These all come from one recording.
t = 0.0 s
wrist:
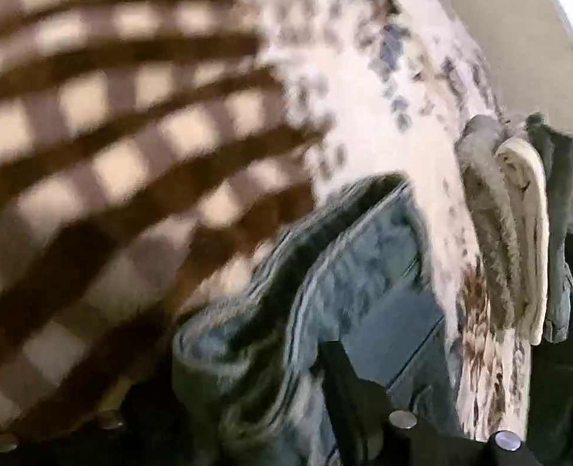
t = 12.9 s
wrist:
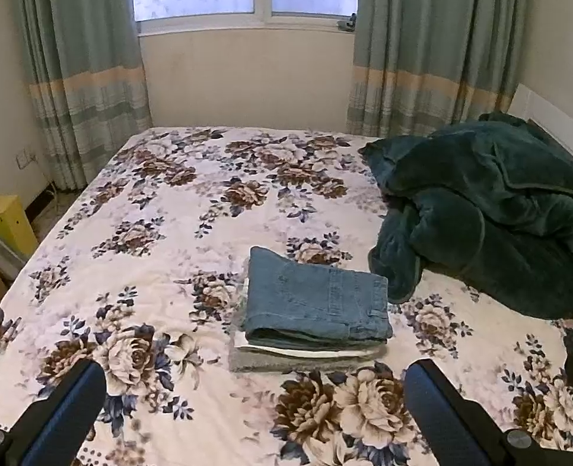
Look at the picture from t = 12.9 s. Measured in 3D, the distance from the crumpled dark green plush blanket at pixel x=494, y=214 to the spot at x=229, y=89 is 1.436 meters.
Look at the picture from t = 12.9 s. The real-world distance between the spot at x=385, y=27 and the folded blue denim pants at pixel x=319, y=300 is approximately 1.384 meters.
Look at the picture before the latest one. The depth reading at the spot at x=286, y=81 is 0.193 meters.
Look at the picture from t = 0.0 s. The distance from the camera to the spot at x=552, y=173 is 0.377 meters.
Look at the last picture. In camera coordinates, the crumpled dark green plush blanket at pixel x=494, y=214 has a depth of 0.910 meters.
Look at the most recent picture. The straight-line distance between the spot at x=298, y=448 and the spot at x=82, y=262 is 0.813 meters.
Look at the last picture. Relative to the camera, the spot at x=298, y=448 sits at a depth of 0.614 meters.
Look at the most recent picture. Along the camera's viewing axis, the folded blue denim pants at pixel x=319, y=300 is 0.756 meters out.
